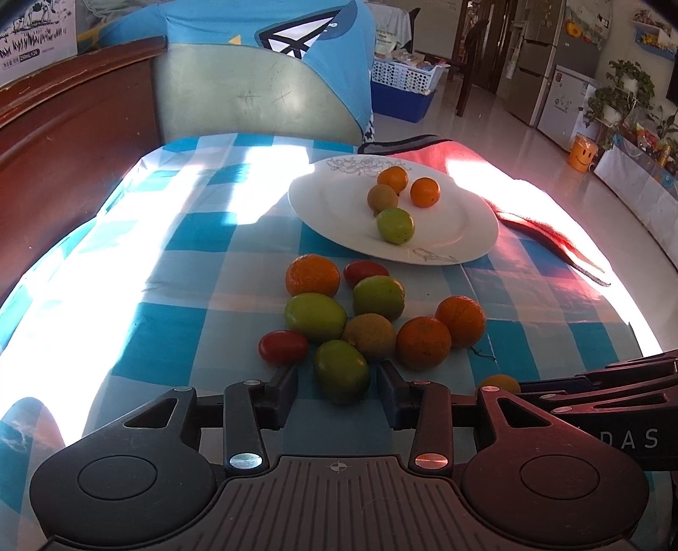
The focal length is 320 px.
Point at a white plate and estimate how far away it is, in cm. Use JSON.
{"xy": [339, 212], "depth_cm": 27.4}
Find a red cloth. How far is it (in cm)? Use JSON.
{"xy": [530, 212], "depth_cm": 31.2}
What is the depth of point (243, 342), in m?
0.182
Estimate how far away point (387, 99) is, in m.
1.556
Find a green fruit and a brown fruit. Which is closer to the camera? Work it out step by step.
Green fruit: pixel (395, 226), depth: about 23.6 cm
Brown fruit: pixel (382, 198), depth: about 27.1 cm
Compare the depths: 23.6 < 27.1
Closer: green fruit
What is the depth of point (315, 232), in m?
0.261
